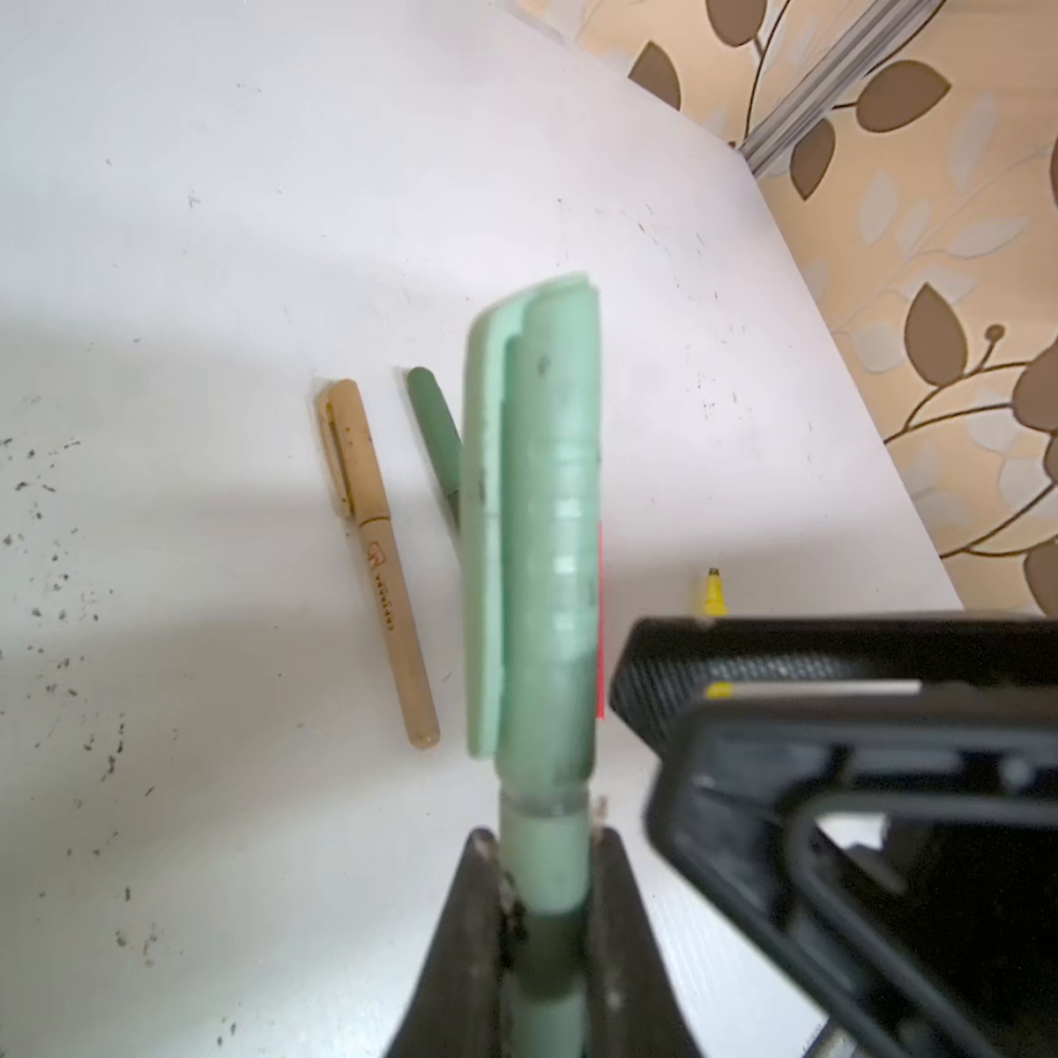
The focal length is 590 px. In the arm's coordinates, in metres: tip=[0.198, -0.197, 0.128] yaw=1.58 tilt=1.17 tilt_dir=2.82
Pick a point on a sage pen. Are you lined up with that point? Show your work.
Sage pen: at (542, 816)
Going straight down, the gripper lands at: (303, 898)
Gap right in the image ≈ -0.010 m (measured in the arm's xy plane; from this camera angle, the point appears right of the landing spot)
Gap up in the image ≈ 0.003 m
Image right, in the arm's axes = (cos(yaw), sin(yaw)) = (cos(1.58), sin(1.58)) = (-0.009, 1.000)
Image up, in the arm's axes = (-sin(yaw), cos(yaw)) = (-1.000, -0.009)
Move = gap right * image right + gap up * image up = -0.010 * (-0.009, 1.000) + 0.003 * (-1.000, -0.009) = (-0.003, -0.010) m
Goal = tip + move = (0.198, -0.197) + (-0.003, -0.010) = (0.195, -0.207) m
Length of the move = sqrt((-0.003)^2 + (-0.010)^2) = 0.010 m
Lined up (within 0.02 m)? 0.010 < 0.02, so yes
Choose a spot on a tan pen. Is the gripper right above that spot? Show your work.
Tan pen: at (381, 567)
Going straight down, the gripper lands at: (303, 898)
Gap right in the image ≈ 0.003 m
Gap up in the image ≈ 0.098 m
Image right, in the arm's axes = (cos(yaw), sin(yaw)) = (cos(1.58), sin(1.58)) = (-0.009, 1.000)
Image up, in the arm's axes = (-sin(yaw), cos(yaw)) = (-1.000, -0.009)
Move = gap right * image right + gap up * image up = 0.003 * (-0.009, 1.000) + 0.098 * (-1.000, -0.009) = (-0.098, 0.002) m
Goal = tip + move = (0.198, -0.197) + (-0.098, 0.002) = (0.100, -0.195) m
Length of the move = sqrt((-0.098)^2 + 0.002^2) = 0.098 m
Lined up (within 0.02 m)? 0.098 >= 0.02, so no
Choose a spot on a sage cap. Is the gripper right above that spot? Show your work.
Sage cap: at (538, 512)
Going straight down, the gripper lands at: (303, 898)
Gap right in the image ≈ -0.026 m (measured in the arm's xy plane; from this camera angle, the point appears right of the landing spot)
Gap up in the image ≈ 0.034 m
Image right, in the arm's axes = (cos(yaw), sin(yaw)) = (cos(1.58), sin(1.58)) = (-0.009, 1.000)
Image up, in the arm's axes = (-sin(yaw), cos(yaw)) = (-1.000, -0.009)
Move = gap right * image right + gap up * image up = -0.026 * (-0.009, 1.000) + 0.034 * (-1.000, -0.009) = (-0.034, -0.026) m
Goal = tip + move = (0.198, -0.197) + (-0.034, -0.026) = (0.164, -0.223) m
Length of the move = sqrt((-0.034)^2 + (-0.026)^2) = 0.043 m
Lined up (within 0.02 m)? 0.043 >= 0.02, so no
